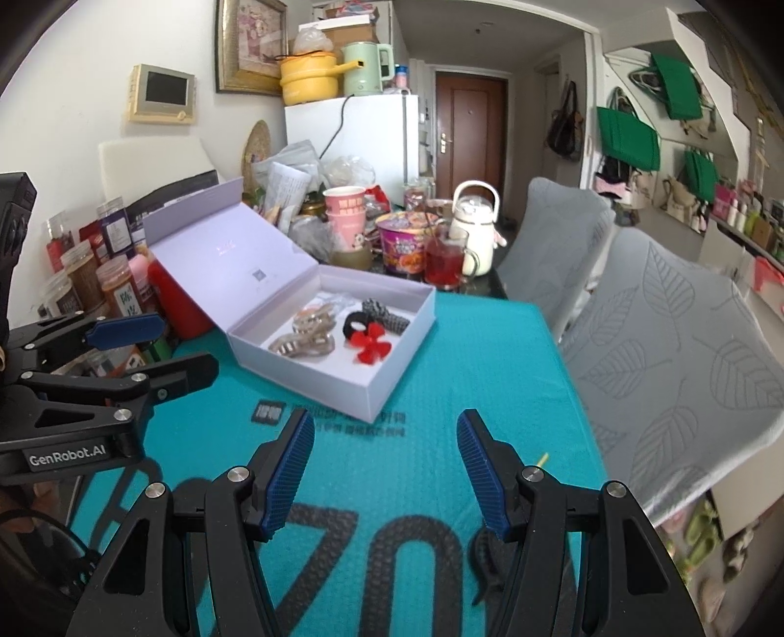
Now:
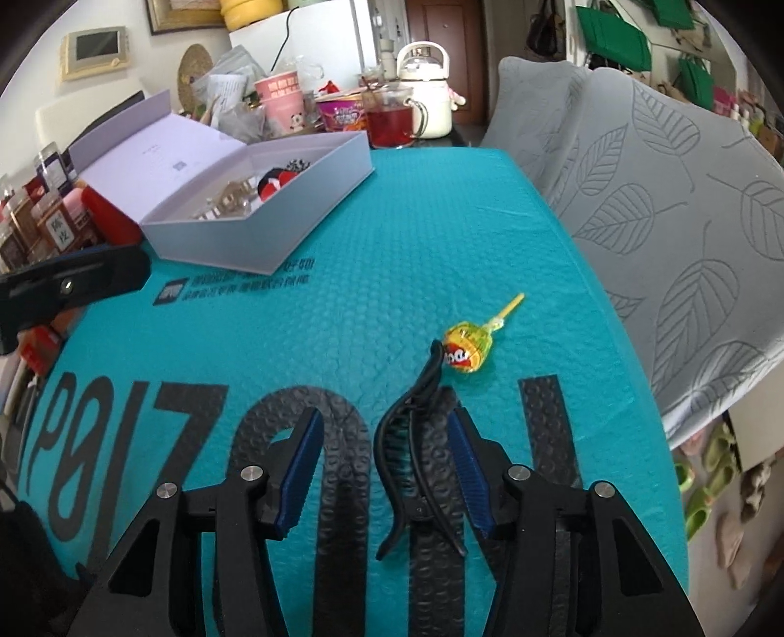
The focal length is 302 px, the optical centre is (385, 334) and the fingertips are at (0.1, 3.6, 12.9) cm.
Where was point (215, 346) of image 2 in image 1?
[337, 479]
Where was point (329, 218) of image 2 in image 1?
[408, 372]
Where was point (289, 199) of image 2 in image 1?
[390, 366]
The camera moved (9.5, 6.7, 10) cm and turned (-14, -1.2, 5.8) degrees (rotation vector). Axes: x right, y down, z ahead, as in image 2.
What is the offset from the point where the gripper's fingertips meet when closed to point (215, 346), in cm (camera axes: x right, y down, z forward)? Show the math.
Same point in image 1: (337, 479)
Lens distortion: too large to triangulate
Depth ≈ 19.8 cm
Right of the camera ≈ -12.5 cm
Down from the camera ≈ 0.9 cm
Offset = (right, down, depth) - fingertips = (-12.5, 0.9, 19.8) - (0.1, 3.6, 12.9) = (-12.6, -2.7, 6.9) cm
Between the fingers? no
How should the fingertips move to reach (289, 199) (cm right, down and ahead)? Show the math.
Same point in image 1: (390, 366)
Lens distortion: too large to triangulate
Depth ≈ 23.4 cm
Right of the camera ≈ -8.3 cm
Down from the camera ≈ -11.7 cm
Offset = (right, down, depth) - fingertips = (-8.3, -11.7, 23.4) - (0.1, 3.6, 12.9) = (-8.4, -15.3, 10.5) cm
Between the fingers? no
